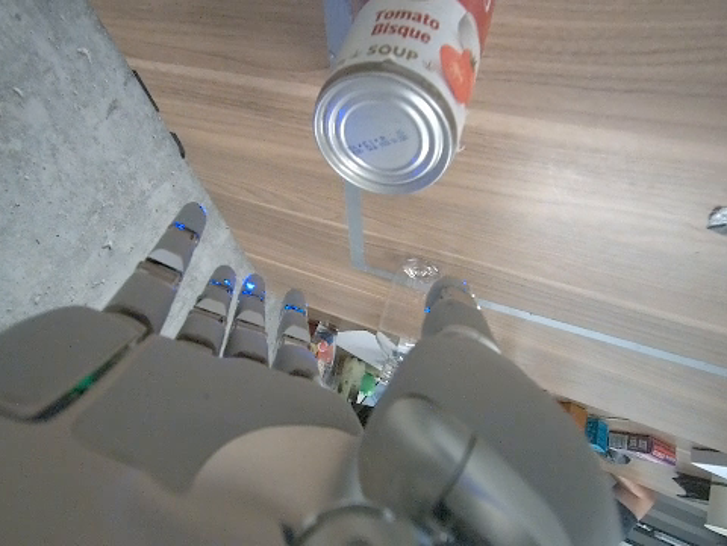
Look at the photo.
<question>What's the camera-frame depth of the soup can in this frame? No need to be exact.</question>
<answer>Approximately 14cm.</answer>
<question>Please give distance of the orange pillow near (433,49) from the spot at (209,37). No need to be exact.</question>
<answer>I can't see the orange pillow here.</answer>
